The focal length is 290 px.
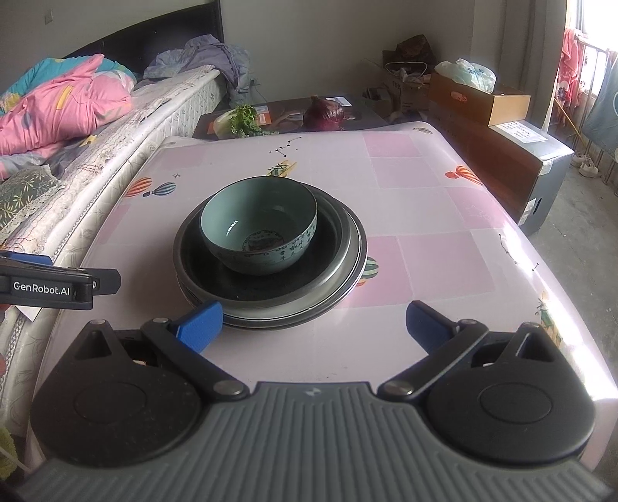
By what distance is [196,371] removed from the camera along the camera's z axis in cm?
6.1

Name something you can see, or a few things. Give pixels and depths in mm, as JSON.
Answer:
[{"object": "pale green bowl", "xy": [259, 224], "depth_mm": 320}, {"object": "cabbage", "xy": [240, 120], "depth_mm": 631}, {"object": "red onion", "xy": [325, 114], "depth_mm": 633}, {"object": "pink patterned table", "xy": [425, 255], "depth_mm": 313}]

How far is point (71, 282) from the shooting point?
12.9cm

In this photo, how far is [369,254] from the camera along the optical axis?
1.053ft

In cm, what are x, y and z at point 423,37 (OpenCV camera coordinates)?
(67.7, -121.4, 136.7)

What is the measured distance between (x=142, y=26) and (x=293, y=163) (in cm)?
184.2

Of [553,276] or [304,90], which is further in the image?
[304,90]

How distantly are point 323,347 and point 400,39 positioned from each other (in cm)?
194.8

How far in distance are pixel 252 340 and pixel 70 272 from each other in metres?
0.168

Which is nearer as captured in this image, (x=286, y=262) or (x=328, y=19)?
(x=286, y=262)

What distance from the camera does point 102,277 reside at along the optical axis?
0.165 m

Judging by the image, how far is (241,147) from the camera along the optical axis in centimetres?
53.3

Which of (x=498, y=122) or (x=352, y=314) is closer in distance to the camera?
(x=352, y=314)

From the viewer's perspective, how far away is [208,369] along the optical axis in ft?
0.203

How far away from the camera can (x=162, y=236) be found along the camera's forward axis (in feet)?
1.170

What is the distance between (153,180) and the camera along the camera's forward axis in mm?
473

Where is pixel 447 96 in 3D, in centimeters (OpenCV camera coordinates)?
(50.5, -52.2, 91.1)

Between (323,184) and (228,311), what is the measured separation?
0.858ft
